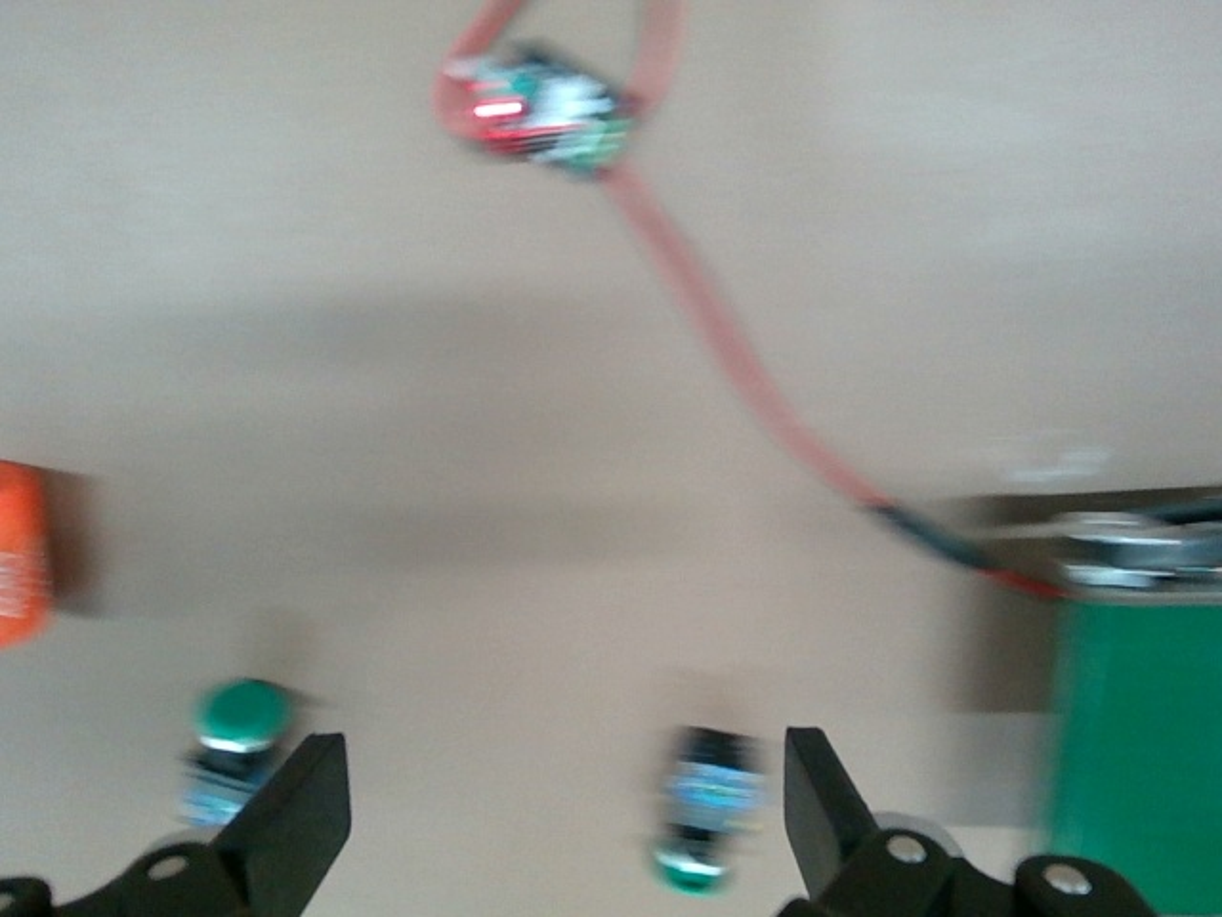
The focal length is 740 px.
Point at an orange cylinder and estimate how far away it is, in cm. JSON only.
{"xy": [23, 514], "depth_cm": 34.7}
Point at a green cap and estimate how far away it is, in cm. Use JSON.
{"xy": [243, 715], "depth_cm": 36.9}
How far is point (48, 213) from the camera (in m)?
0.318
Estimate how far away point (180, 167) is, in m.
0.309
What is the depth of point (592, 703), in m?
0.381
